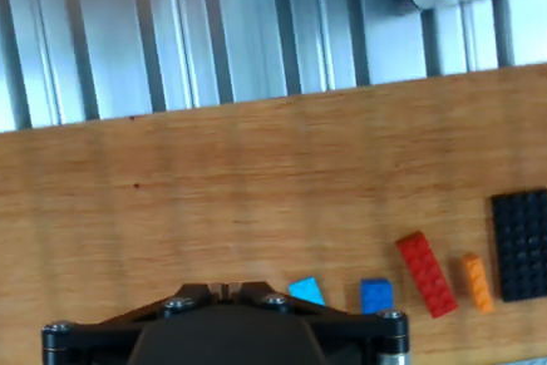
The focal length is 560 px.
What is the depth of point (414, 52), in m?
0.33
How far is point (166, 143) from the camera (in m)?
0.34
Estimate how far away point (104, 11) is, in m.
0.33
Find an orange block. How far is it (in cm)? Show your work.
Position in the image: (476, 281)
Edge pixels: (470, 254), (485, 312)
Span in the image = √((485 − 470)² + (312 − 254)²) = 60 px
Physical span ≈ 3.4 cm
Distance = focal length × physical span / span in the image = 560 × 3.4 / 60 = 31.7 cm
